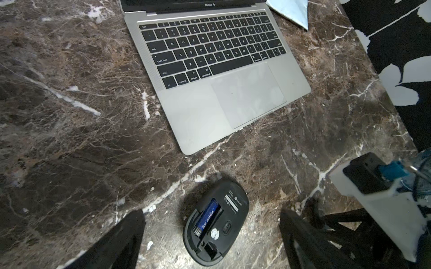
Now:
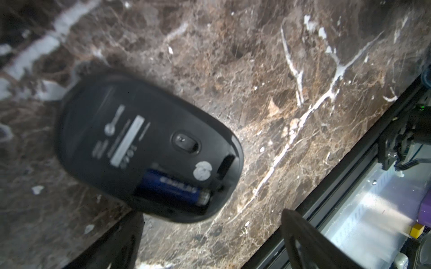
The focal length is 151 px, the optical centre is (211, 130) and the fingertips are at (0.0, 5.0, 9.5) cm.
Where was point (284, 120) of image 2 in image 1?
[291, 202]
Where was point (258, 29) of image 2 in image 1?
[270, 155]
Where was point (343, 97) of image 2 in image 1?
[329, 191]
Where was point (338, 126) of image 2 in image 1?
[332, 212]
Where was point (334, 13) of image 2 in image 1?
[308, 146]
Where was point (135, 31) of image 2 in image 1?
[225, 158]
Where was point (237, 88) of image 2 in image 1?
[262, 181]
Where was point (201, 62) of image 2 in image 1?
[246, 169]
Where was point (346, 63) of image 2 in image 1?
[325, 171]
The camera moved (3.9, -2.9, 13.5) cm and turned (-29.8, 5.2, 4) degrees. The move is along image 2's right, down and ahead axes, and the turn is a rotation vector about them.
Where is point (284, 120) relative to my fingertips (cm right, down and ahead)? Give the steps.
In image 1: (291, 202)
Lens distortion: small
Without the rotation = (291, 202) rotated by (29.8, -5.2, -4) degrees = (270, 113)
Parallax in x = 270 - 284 = -14 px
Pixels from centre = 270 - 211 = 59 px
Depth = (focal length × move right - pixels from centre × move ahead) / parallax = (151 × 3.9 - 59 × 13.5) / (-14) = (588.9 - 796.5) / (-14) = -207.6 / (-14) = 14.8 cm
Right of the camera = (x - centre x) × depth / focal length = (284 - 211) × 14.8 / 151 = 7.2 cm
Down from the camera = (y - centre y) × depth / focal length = (120 - 130) × 14.8 / 151 = -1.0 cm
Offset = (right, down, depth) - fingertips = (7.2, -1.0, 14.8) - (0.0, 5.0, 9.5) = (7.2, -6.0, 5.3) cm
Is that point where the fingertips would close? no
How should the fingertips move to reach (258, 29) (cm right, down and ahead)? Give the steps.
In image 1: (270, 155)
Lens distortion: small, but non-square pixels can throw off triangulation
Depth ≈ 11.5 cm
Right of the camera ≈ 3.5 cm
Down from the camera ≈ -7.2 cm
Offset = (right, down, depth) - fingertips = (3.5, -7.2, 11.5) - (0.0, 5.0, 9.5) = (3.5, -12.2, 2.0) cm
Is that point where the fingertips would close? no
